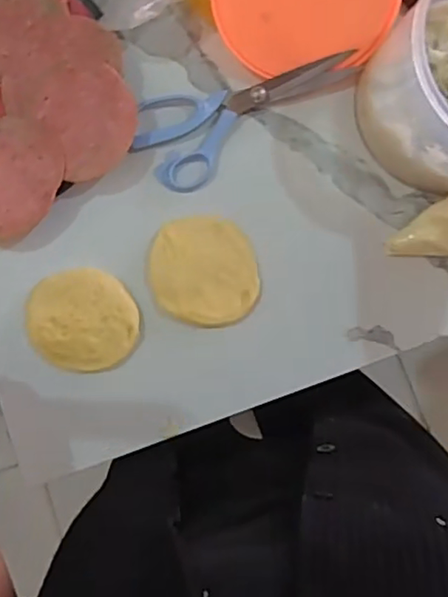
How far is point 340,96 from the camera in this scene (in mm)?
487

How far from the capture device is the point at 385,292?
0.501m

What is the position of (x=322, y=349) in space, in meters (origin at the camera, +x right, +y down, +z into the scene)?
(0.077, 0.038, 0.494)

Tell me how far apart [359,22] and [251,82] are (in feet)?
0.322

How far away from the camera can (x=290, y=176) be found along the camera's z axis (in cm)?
48.8

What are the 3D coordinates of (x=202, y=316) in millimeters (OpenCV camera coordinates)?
(-18, 12, 475)

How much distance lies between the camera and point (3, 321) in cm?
46.9

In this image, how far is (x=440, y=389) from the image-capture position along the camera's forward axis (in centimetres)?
145.3

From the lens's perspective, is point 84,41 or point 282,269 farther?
point 282,269

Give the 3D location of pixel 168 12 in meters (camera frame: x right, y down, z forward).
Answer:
(-0.047, -0.251, 0.475)

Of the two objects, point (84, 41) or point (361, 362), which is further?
point (361, 362)

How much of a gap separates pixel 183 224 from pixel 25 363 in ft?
0.561

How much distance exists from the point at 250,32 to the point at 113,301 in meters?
0.246

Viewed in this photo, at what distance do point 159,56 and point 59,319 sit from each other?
0.239 m

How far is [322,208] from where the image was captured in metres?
0.491

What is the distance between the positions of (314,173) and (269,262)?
0.084 meters

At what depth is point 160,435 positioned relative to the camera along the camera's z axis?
49.2 cm

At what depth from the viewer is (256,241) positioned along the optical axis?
0.494m

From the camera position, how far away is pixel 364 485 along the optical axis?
1.083ft

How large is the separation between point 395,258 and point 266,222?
109mm
